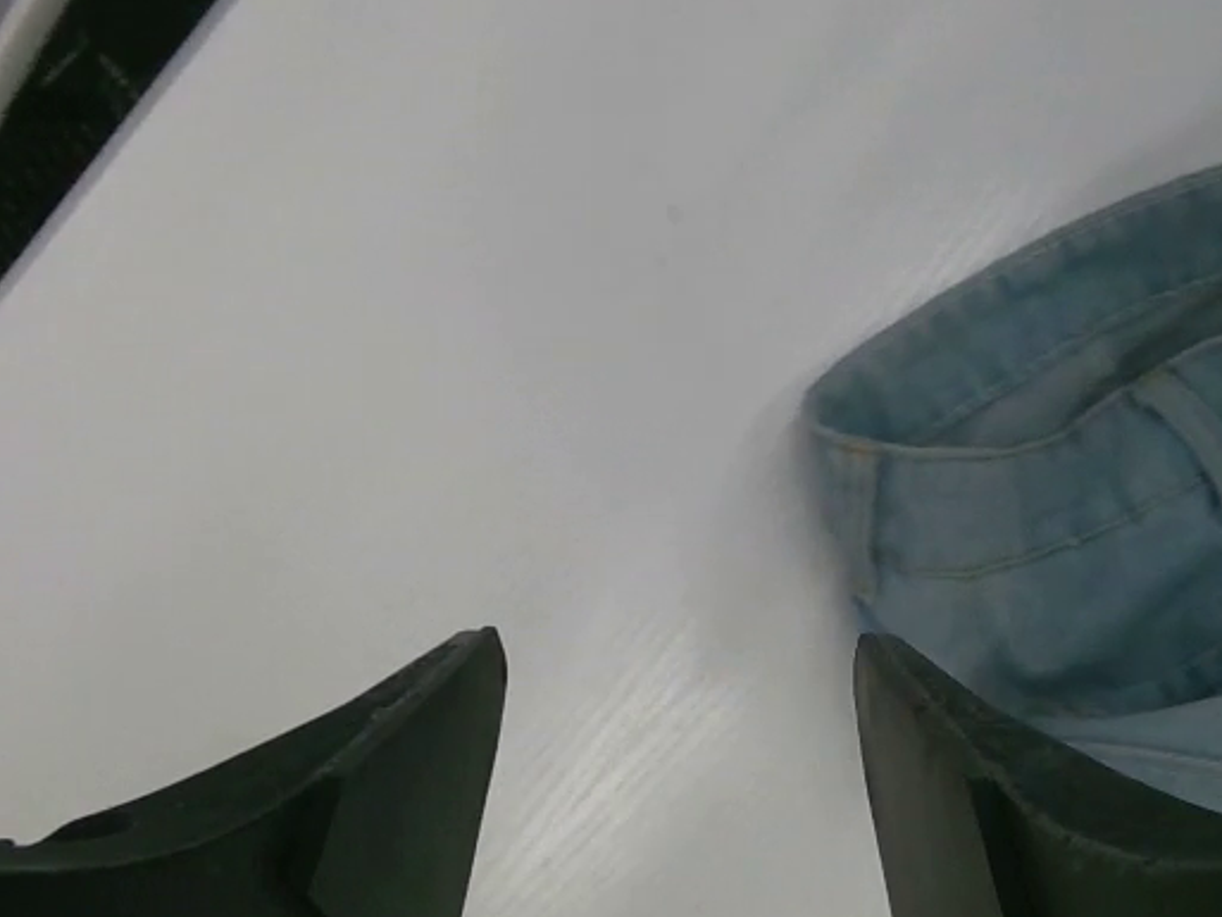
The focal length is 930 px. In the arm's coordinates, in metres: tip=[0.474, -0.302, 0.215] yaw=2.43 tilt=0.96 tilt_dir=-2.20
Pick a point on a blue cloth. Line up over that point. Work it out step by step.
Blue cloth: at (1185, 558)
Going straight down, the gripper lands at: (745, 613)
Offset right in the picture ≈ 0.150 m
Offset up in the picture ≈ 0.018 m
Picture right, in the arm's axes = (cos(yaw), sin(yaw)) = (cos(2.43), sin(2.43)) = (-0.757, 0.653)
Picture up, in the arm's axes = (-sin(yaw), cos(yaw)) = (-0.653, -0.757)
Move = offset right · picture right + offset up · picture up = 0.150 · (-0.757, 0.653) + 0.018 · (-0.653, -0.757) = (-0.125, 0.084) m
New position = tip + move = (0.474, -0.302) + (-0.125, 0.084) = (0.349, -0.218) m
Length of the move = √((-0.125)² + 0.084²) = 0.151 m
Lined up to begin with (within 0.02 m)? 0.151 ≥ 0.02, so no
